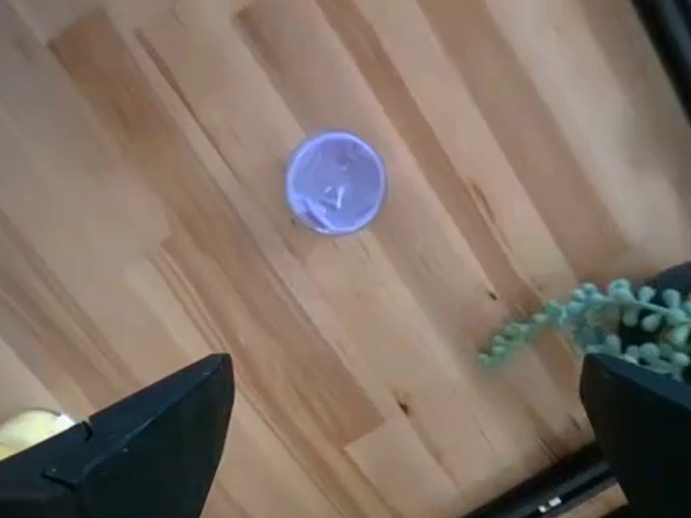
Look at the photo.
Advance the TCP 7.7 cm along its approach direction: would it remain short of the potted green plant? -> yes
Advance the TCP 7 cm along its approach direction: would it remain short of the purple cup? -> yes
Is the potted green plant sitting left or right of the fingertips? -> right
